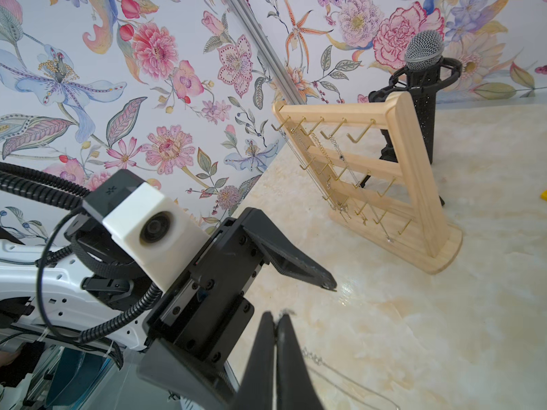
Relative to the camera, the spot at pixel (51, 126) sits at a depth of 55.7 cm.
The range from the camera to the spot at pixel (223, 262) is 17.1 cm.
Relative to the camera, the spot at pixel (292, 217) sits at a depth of 63.4 cm.
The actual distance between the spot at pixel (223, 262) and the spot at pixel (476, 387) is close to 33.8 cm.
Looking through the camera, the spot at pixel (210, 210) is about 84.1 cm away.
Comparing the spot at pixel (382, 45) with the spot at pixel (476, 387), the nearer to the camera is the spot at pixel (476, 387).
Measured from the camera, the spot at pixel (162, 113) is 68.3 cm away.
